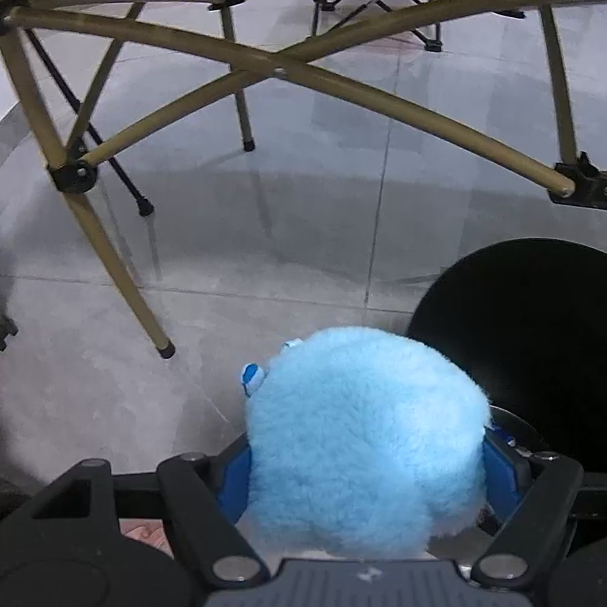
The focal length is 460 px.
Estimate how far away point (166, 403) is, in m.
0.514
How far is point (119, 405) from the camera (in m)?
0.509
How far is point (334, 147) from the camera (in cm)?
76.3
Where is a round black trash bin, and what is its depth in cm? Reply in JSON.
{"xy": [587, 343], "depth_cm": 35.2}
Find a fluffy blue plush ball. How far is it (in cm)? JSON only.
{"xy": [362, 435], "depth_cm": 11.9}
